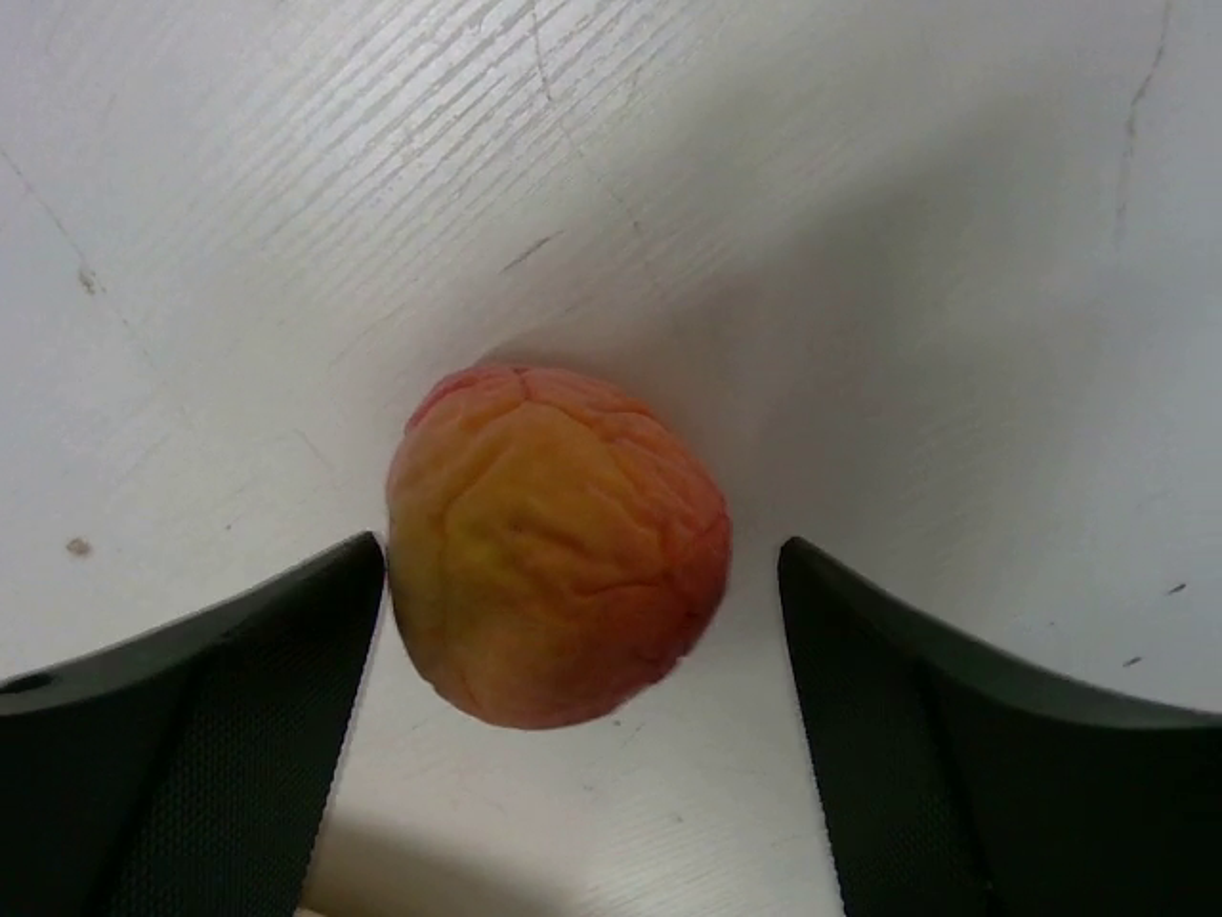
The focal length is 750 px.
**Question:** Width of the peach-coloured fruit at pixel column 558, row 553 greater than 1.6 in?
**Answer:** Yes.

